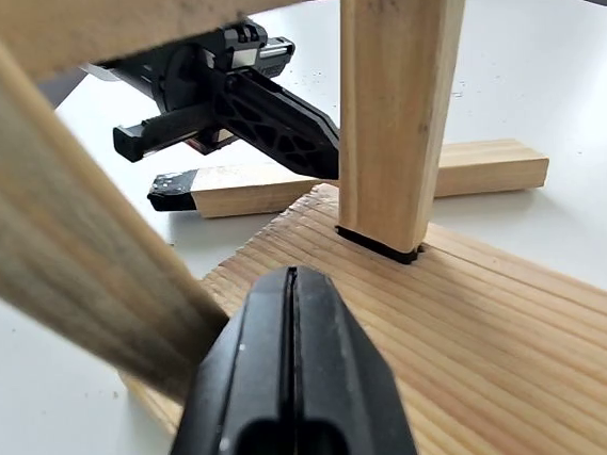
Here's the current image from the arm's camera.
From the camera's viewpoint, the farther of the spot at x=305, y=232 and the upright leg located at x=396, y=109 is the spot at x=305, y=232.
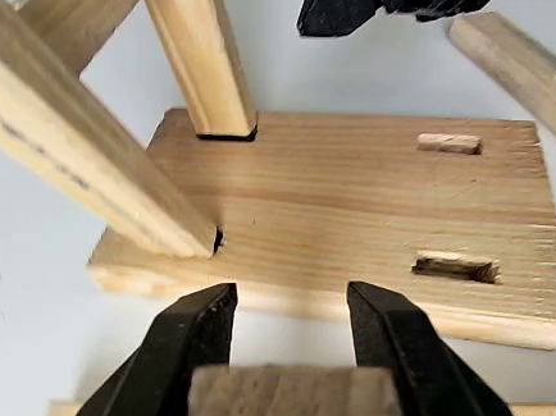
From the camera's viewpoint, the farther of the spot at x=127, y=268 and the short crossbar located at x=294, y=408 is the spot at x=127, y=268.
